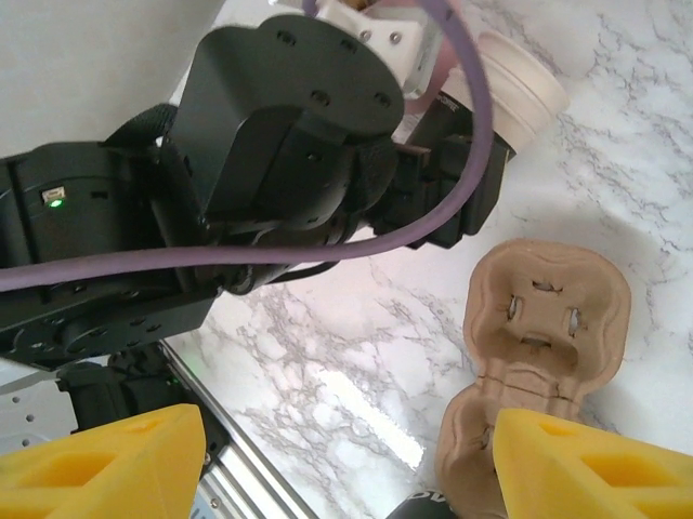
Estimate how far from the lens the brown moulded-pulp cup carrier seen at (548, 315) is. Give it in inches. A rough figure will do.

Roughly 13 inches.

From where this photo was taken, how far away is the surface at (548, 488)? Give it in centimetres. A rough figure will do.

Roughly 7 centimetres.

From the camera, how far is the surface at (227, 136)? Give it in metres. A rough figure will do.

Roughly 0.13 metres.

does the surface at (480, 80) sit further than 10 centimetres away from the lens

Yes.

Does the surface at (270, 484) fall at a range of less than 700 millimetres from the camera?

Yes.

